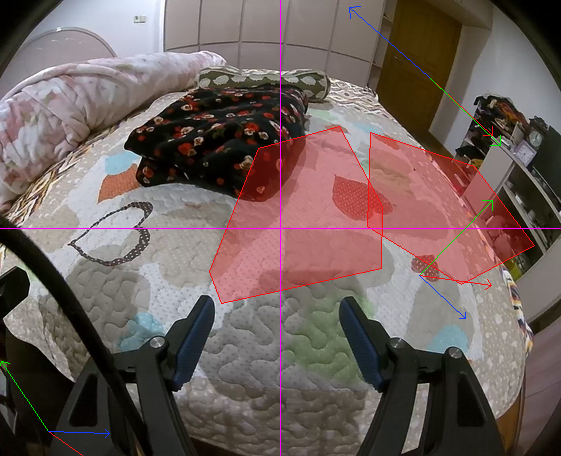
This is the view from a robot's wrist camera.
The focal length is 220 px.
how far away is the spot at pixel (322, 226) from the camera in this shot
24.5 centimetres.
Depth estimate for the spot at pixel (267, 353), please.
15.8 centimetres.
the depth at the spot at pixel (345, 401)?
13.9 centimetres.
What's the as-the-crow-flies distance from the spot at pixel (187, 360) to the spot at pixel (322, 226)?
20.5 centimetres.
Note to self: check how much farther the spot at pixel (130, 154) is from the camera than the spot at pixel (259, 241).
10.7 centimetres.
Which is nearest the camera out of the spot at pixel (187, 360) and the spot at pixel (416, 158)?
The spot at pixel (187, 360).
